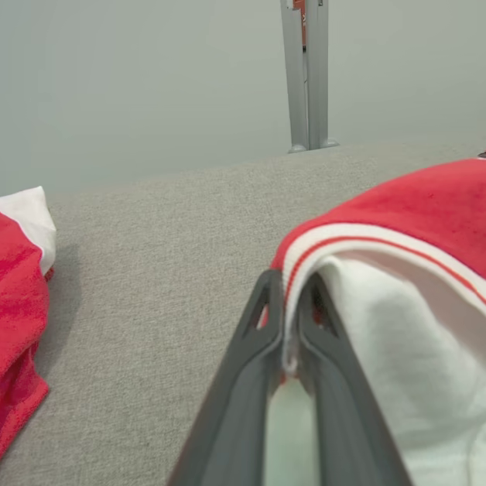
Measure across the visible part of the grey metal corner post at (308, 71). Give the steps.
True size ~ 7.1 cm
Edges: (286, 73), (327, 71)
Size in pixels = sqrt((327 - 286)**2 + (73 - 71)**2) = 41 px
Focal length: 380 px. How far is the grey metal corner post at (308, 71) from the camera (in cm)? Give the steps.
Distance = focal length * true size / size in pixels = 380 * 7.1 / 41 = 65.8 cm
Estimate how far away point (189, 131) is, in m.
0.66
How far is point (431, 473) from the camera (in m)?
0.14
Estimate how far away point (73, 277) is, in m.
0.27
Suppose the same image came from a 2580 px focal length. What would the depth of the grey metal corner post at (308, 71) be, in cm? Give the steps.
Distance = focal length * true size / size in pixels = 2580 * 7.1 / 41 = 446.8 cm
